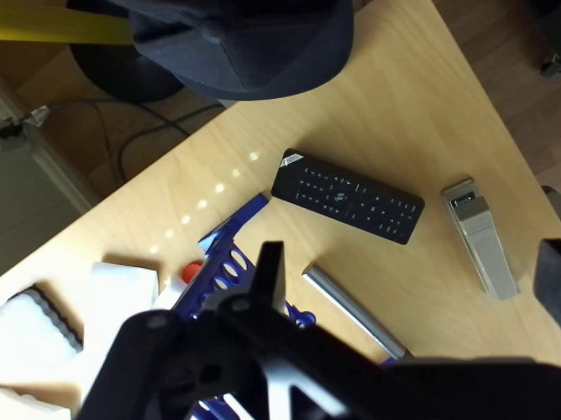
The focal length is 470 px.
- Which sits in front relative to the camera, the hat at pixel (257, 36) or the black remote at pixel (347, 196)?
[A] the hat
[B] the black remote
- A
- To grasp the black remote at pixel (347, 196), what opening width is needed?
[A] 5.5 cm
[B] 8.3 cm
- A
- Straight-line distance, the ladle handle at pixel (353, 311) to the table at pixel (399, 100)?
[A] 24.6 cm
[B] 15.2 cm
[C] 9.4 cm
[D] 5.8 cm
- A
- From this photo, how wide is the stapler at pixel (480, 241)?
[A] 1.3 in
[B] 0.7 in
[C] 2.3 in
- A
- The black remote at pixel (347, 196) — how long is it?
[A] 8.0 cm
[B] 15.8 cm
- B
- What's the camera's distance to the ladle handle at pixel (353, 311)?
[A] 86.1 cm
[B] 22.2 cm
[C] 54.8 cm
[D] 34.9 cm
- C
